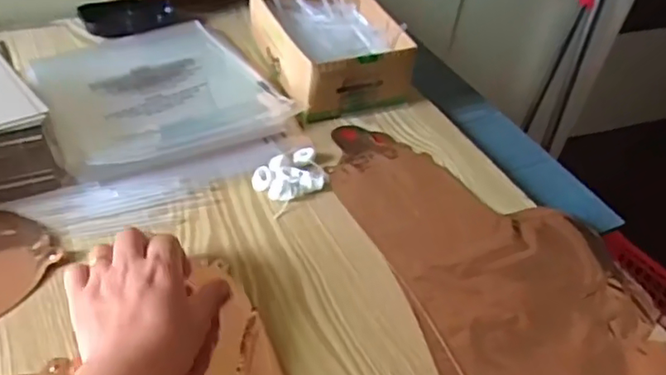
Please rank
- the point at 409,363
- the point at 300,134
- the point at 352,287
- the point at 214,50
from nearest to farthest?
the point at 409,363 → the point at 352,287 → the point at 300,134 → the point at 214,50

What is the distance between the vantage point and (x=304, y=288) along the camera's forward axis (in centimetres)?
46.7

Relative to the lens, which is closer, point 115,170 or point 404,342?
point 404,342

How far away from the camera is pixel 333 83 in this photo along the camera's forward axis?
60.8cm

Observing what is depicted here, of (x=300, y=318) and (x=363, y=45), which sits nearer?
(x=300, y=318)

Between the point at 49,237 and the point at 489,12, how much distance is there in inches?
43.55

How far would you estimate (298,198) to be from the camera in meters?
0.544

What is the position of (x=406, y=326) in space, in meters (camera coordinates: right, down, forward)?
(0.056, 0.106, 0.450)

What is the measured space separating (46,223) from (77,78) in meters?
0.212

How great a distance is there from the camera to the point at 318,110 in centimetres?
62.1

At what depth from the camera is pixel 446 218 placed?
1.807ft

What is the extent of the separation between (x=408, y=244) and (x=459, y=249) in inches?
1.75

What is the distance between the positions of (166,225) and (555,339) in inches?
12.72

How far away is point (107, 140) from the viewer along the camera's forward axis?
0.564m

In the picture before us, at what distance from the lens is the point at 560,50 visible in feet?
4.092

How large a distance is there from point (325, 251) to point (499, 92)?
1.019 meters

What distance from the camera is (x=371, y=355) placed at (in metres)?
0.428

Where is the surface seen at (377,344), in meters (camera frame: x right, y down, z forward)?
(0.033, 0.116, 0.435)

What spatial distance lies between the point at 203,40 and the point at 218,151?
203mm

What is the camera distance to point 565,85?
49.94 inches

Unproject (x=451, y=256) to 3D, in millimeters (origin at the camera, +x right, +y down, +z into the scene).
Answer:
(102, 60, 515)

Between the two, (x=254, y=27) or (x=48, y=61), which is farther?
(x=254, y=27)

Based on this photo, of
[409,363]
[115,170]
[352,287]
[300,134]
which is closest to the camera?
[409,363]
